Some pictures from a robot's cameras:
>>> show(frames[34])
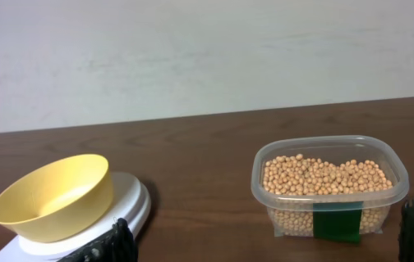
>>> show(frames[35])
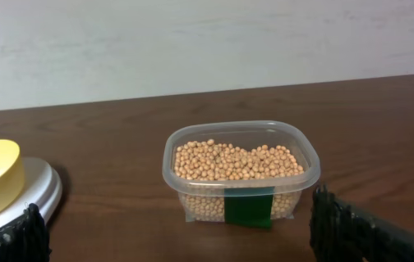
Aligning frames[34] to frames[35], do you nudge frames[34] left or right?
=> left
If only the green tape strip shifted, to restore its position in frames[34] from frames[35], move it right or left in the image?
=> right
